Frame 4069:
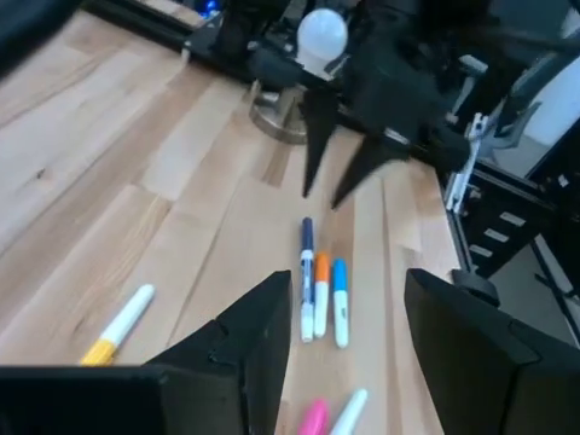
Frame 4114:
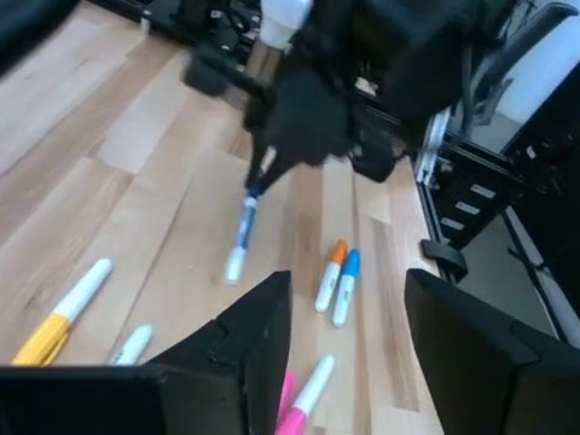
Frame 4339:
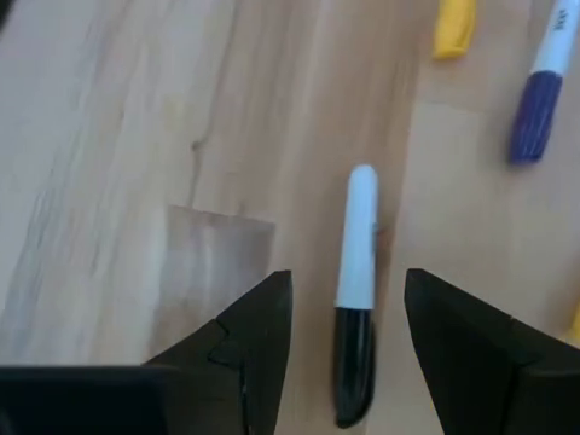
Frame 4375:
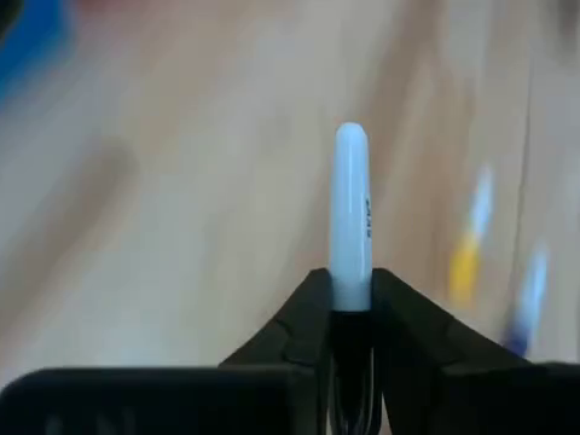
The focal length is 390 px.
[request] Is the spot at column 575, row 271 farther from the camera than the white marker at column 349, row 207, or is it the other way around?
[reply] the spot at column 575, row 271
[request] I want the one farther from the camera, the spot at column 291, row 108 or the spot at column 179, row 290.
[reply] the spot at column 291, row 108
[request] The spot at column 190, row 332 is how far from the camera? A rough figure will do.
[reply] 18 centimeters
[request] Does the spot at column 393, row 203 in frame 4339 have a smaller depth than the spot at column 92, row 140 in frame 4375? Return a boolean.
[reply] true
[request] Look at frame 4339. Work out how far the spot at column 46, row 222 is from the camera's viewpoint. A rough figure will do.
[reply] 14 centimeters
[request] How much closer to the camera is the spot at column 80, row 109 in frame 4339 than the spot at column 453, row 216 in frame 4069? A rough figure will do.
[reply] 38 centimeters
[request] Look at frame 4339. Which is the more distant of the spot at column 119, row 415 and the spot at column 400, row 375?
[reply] the spot at column 400, row 375
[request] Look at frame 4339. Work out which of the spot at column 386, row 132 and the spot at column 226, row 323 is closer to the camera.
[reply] the spot at column 226, row 323
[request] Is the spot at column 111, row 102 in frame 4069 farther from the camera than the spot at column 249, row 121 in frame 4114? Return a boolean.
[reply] true
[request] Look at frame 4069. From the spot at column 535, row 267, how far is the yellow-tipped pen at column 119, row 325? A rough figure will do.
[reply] 257 centimeters
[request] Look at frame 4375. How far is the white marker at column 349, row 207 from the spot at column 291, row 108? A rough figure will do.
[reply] 16 centimeters
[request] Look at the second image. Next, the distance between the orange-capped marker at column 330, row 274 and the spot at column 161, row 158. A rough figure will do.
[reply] 19 centimeters
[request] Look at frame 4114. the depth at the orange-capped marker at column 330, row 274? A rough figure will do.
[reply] 34 centimeters
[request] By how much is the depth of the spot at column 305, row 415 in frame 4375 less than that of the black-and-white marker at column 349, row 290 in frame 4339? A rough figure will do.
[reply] 9 centimeters
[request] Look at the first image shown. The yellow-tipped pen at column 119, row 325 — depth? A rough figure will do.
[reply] 25 centimeters
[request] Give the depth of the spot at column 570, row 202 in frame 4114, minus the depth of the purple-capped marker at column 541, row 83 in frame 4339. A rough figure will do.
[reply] 204 centimeters
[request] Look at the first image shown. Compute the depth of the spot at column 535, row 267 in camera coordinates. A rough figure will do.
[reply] 225 centimeters
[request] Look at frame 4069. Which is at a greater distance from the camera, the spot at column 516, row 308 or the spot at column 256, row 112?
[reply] the spot at column 516, row 308
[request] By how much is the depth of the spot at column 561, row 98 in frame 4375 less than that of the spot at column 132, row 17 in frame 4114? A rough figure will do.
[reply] 25 centimeters
